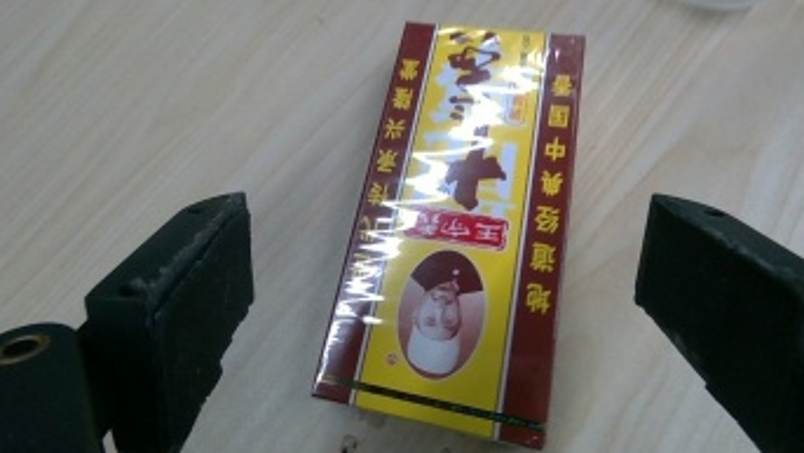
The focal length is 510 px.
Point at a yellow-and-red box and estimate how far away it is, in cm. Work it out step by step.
Pixel: (451, 226)
Opposite edges: (428, 421), (471, 29)
Span in the image = √((471 - 428)² + (421 - 29)²) = 394 px
Actual span ≈ 11.8 cm
Distance from the camera = focal length × actual span / span in the image = 510 × 11.8 / 394 = 15.3 cm
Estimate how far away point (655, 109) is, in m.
0.172
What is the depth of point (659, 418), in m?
0.137
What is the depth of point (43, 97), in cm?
21.5
